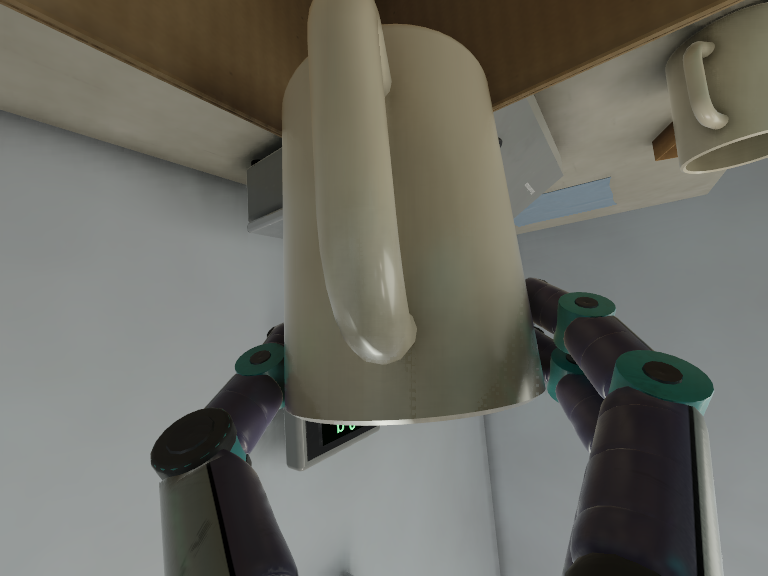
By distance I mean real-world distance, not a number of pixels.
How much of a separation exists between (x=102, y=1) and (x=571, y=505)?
1327mm

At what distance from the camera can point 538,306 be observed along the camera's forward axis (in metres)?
0.097

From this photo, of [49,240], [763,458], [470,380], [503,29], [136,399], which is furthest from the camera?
[763,458]

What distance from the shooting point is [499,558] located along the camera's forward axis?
109.7 cm

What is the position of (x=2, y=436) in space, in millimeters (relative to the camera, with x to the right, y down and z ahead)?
(-334, 130, 282)

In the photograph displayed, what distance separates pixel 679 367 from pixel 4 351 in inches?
18.09

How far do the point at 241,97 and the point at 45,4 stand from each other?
0.191 feet

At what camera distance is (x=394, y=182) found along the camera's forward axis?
0.078m

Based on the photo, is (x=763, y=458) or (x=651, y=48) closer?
(x=651, y=48)

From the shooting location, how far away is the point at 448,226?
0.254 feet

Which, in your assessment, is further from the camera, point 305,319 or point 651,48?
point 651,48

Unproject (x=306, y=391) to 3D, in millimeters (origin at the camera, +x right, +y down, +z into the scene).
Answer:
(-19, 26, 80)

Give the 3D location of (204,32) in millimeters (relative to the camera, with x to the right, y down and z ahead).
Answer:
(-71, -101, 128)

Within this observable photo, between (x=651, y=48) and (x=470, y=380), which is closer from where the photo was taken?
(x=470, y=380)

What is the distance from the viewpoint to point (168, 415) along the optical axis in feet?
1.255

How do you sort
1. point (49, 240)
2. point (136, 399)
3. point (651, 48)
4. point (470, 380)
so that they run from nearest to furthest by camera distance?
point (470, 380) < point (651, 48) < point (49, 240) < point (136, 399)

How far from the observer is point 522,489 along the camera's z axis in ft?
3.477

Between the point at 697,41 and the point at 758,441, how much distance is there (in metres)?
0.979

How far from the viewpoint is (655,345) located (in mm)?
871

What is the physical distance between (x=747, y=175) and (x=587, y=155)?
64.2 centimetres

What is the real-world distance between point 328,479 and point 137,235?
47.6 cm

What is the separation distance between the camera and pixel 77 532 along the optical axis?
0.311 meters

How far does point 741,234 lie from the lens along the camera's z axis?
0.783m
